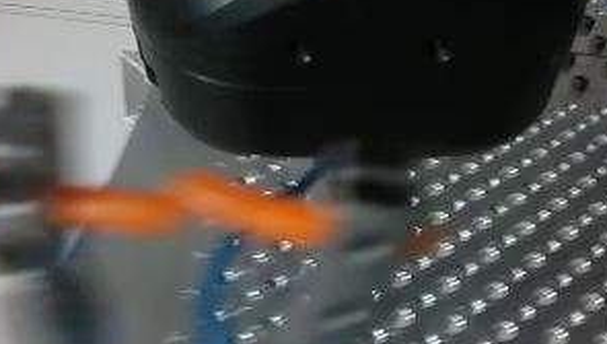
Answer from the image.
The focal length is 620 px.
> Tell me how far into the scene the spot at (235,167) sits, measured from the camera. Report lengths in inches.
11.9 inches
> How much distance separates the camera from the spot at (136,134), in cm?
31.3 centimetres
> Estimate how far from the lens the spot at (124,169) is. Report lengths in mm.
292 millimetres
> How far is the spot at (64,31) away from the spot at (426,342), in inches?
66.2 inches
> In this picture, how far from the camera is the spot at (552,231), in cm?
29.1 centimetres
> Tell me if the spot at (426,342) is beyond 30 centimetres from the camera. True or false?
False
